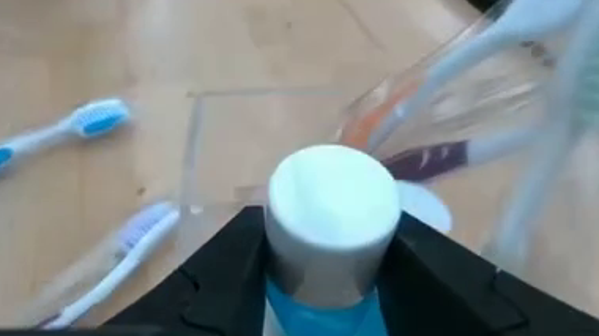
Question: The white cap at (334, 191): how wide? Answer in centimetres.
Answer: 2.2

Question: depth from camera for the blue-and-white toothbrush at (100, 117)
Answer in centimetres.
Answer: 27.7

